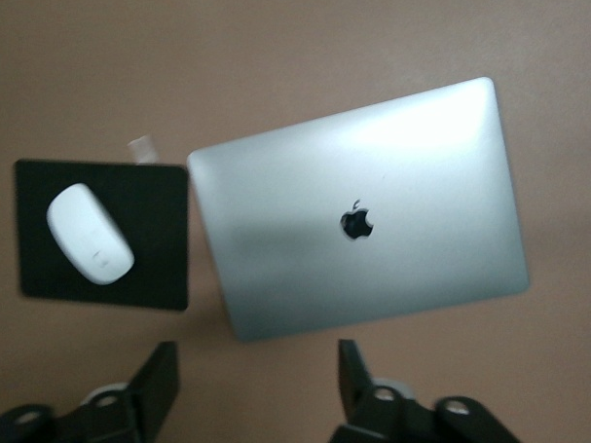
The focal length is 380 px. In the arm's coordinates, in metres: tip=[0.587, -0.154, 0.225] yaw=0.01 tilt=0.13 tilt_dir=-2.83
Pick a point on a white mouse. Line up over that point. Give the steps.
White mouse: at (83, 229)
Going straight down, the gripper lands at: (300, 246)
Offset right in the image ≈ -0.231 m
Offset up in the image ≈ 0.018 m
Image right, in the arm's axes = (cos(yaw), sin(yaw)) = (cos(0.01), sin(0.01)) = (1.000, 0.010)
Image up, in the arm's axes = (-sin(yaw), cos(yaw)) = (-0.010, 1.000)
Move = offset right × image right + offset up × image up = -0.231 × (1.000, 0.010) + 0.018 × (-0.010, 1.000) = (-0.231, 0.016) m
Goal = tip + move = (0.587, -0.154) + (-0.231, 0.016) = (0.356, -0.138) m
Length of the move = √((-0.231)² + 0.016²) = 0.232 m
Lined up to begin with (within 0.02 m)? 0.232 ≥ 0.02, so no
